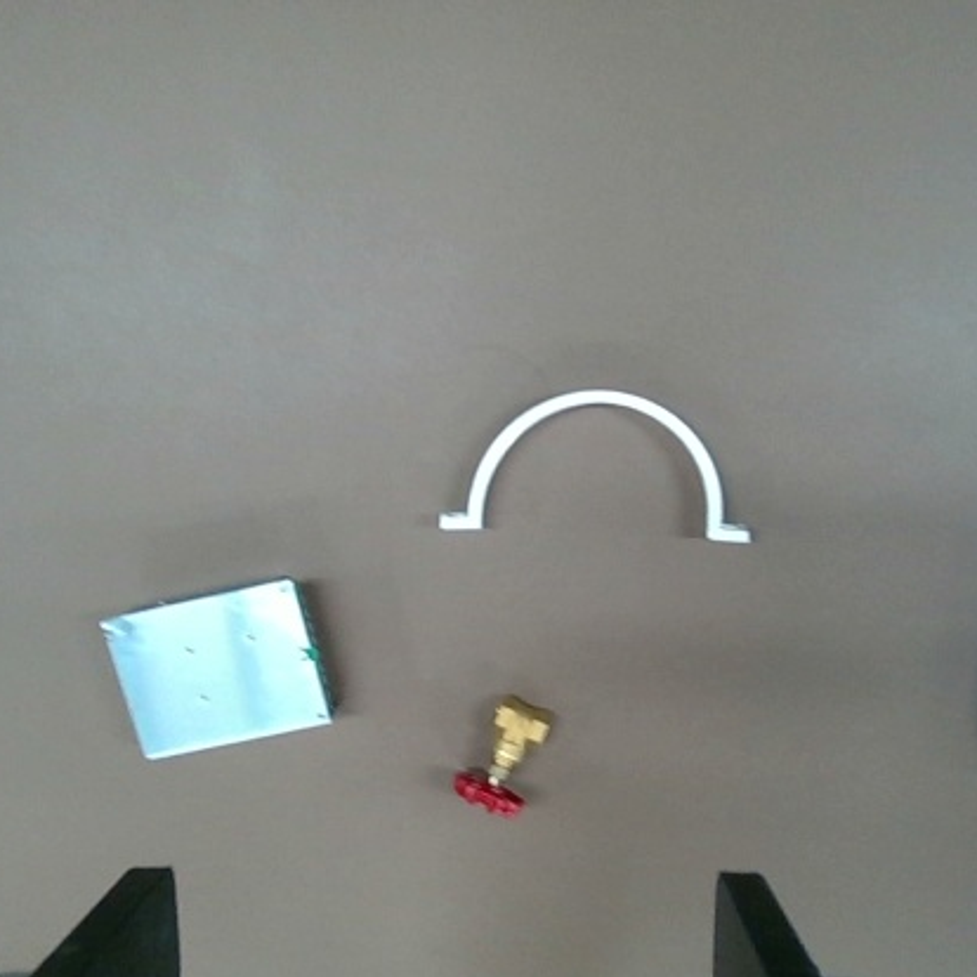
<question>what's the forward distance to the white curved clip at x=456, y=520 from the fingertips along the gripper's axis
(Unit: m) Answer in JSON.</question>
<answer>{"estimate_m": 0.429}</answer>
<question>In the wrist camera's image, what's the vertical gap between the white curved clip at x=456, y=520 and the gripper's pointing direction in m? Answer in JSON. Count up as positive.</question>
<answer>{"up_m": 0.061}</answer>
